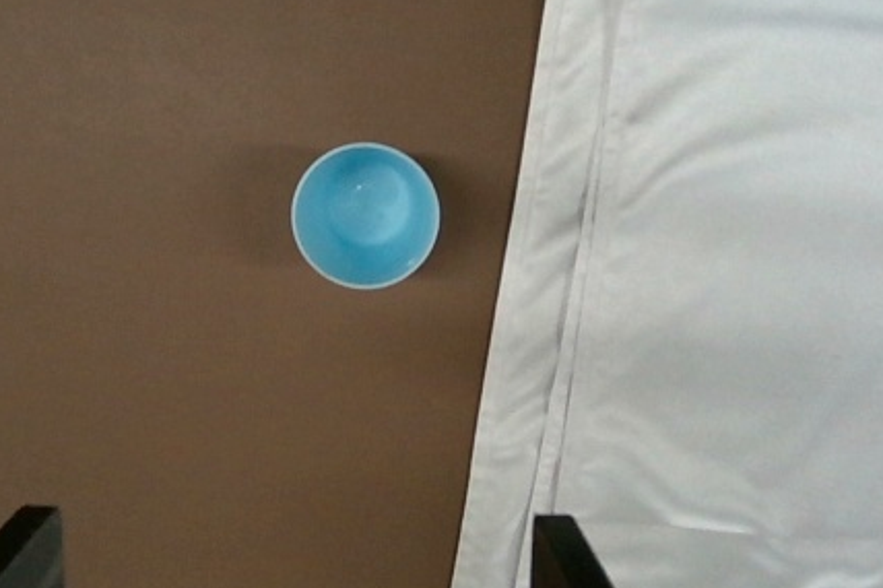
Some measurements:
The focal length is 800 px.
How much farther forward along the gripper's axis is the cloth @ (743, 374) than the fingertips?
Estimated 0.332 m.

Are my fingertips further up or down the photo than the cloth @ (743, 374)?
The fingertips are further down in the photo.

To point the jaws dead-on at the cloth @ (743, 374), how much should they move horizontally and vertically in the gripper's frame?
It's 0.257 m to the right and 0.046 m down.

